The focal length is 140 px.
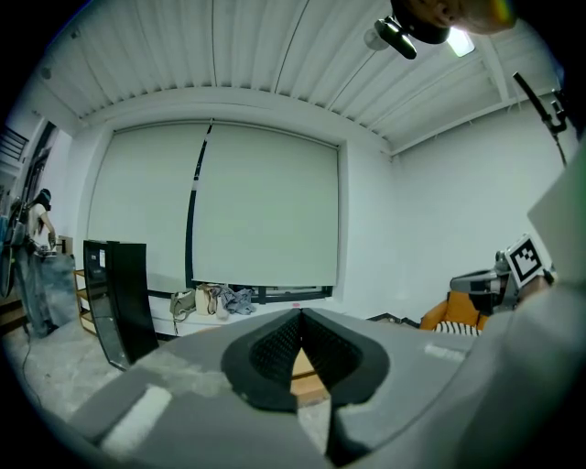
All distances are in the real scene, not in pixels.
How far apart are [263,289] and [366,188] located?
180.0 cm

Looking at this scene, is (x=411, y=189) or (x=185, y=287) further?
(x=411, y=189)

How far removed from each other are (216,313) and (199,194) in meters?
1.223

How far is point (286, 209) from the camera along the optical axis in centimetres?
151.1

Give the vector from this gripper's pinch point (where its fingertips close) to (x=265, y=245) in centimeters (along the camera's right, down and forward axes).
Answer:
(-32.5, 5.7, 135.0)

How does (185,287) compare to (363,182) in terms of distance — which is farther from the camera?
(363,182)

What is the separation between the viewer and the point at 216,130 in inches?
50.53

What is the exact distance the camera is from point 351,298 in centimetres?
153.4

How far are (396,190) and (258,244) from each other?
214.9 cm

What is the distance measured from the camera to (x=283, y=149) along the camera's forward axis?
1500 mm

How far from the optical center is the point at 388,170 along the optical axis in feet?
5.852

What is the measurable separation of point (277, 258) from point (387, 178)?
6.462 feet

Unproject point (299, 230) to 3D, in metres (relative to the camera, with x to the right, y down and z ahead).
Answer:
(0.051, -0.061, 1.550)

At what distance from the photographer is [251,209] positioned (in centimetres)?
141.7

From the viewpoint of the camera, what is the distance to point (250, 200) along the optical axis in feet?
4.637

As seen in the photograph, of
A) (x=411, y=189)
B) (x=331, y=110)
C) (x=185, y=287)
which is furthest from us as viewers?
(x=411, y=189)

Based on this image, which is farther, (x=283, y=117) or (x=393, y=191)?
(x=393, y=191)

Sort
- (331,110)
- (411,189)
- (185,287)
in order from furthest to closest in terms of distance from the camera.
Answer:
(411,189)
(331,110)
(185,287)

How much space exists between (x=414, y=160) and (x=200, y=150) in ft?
9.370

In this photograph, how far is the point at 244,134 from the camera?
137.7cm

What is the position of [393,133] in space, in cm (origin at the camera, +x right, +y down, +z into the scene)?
(145.5, -152.7, 150.1)

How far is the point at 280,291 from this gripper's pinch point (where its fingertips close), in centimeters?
187.1

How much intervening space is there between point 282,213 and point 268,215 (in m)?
0.153

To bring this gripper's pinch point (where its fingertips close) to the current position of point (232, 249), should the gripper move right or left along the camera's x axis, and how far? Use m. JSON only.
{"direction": "left", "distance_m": 0.677}

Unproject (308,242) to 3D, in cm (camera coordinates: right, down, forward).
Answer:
(14.7, 7.6, 157.4)

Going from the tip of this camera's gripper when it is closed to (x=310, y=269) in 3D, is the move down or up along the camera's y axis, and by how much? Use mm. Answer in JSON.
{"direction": "down", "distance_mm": 348}

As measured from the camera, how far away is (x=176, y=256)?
1179mm
